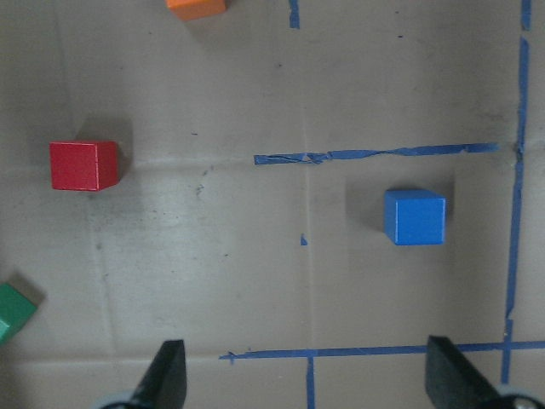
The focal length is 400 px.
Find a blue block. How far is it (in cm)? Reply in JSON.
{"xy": [415, 213], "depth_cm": 39.5}
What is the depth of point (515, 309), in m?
0.466
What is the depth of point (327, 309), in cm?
47.3
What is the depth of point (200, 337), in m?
0.487
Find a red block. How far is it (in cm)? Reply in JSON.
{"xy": [83, 165], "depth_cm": 39.7}
